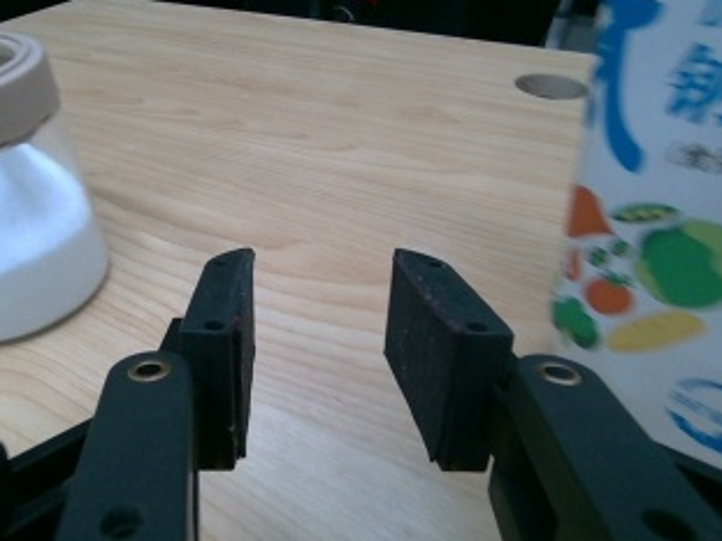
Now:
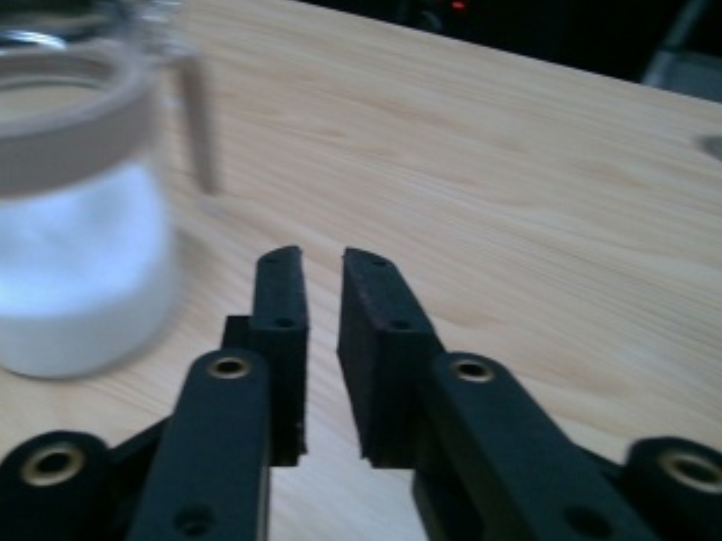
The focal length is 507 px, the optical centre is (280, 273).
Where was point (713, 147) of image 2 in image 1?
[526, 83]
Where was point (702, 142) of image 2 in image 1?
[516, 81]
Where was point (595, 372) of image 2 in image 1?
[378, 270]
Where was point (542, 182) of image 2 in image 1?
[368, 129]
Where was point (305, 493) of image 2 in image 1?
hidden
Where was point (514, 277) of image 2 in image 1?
[325, 206]
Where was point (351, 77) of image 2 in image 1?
[214, 63]
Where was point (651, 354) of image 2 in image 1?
[430, 250]
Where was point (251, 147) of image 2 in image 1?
[109, 132]
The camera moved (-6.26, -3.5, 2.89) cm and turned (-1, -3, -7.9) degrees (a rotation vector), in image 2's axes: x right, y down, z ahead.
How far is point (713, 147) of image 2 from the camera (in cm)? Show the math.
Same point in image 1: (526, 83)
Lens distortion: small
With the camera's turn undone = (526, 83) rotated by (1, 3, 7.9) degrees = (587, 106)
Shift in x = 587 - 713 = -126 px
Pixels from centre = 587 - 280 = 307 px
Depth = (focal length × move right - pixels from centre × move ahead) / shift = (507 × (-6.26) - 307 × 2.89) / (-126) = (-3173.82 - 887.23) / (-126) = -4061.05 / (-126) = 32.2 cm
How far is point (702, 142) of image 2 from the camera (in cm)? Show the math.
Same point in image 1: (516, 81)
Lens distortion: small
With the camera's turn undone = (516, 81) rotated by (1, 3, 7.9) degrees = (577, 103)
Shift in x = 577 - 702 = -125 px
Pixels from centre = 577 - 280 = 297 px
Depth = (focal length × move right - pixels from centre × move ahead) / shift = (507 × (-6.26) - 297 × 2.89) / (-125) = (-3173.82 - 858.33) / (-125) = -4032.15 / (-125) = 32.3 cm
